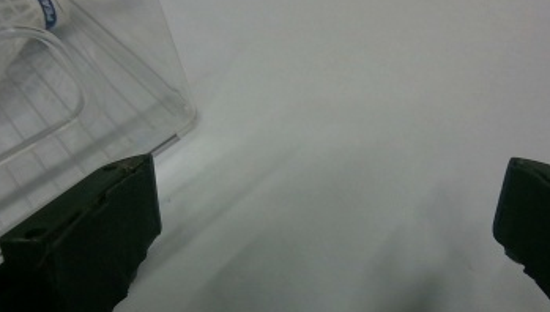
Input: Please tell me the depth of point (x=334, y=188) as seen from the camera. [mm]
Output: ~127 mm
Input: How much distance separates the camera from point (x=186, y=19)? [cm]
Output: ~18.5 cm
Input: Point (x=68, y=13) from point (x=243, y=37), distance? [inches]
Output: ~3.9 in
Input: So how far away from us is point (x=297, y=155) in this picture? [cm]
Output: ~13.6 cm
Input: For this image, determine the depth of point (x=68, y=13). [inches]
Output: ~7.5 in
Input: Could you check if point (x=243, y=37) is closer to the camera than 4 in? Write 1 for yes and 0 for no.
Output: 0
